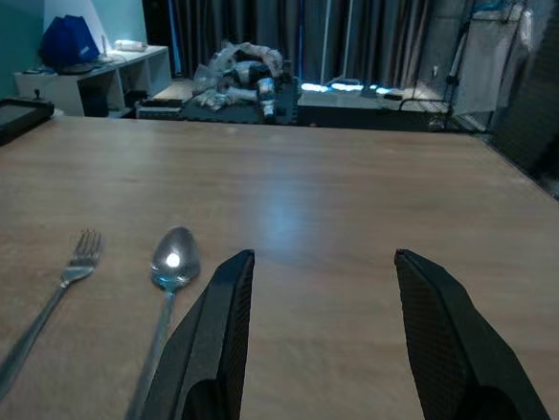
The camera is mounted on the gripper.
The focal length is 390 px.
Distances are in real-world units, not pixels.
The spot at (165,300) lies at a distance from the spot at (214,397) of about 9.7 inches.
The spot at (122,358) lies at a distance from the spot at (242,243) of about 5.7 inches.
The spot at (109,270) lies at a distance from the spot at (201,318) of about 11.0 inches.
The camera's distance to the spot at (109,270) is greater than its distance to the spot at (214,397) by 10.2 inches.
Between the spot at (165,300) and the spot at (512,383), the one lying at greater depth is the spot at (165,300).
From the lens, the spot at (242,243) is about 14.3 inches away.
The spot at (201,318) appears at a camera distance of 3.0 inches.
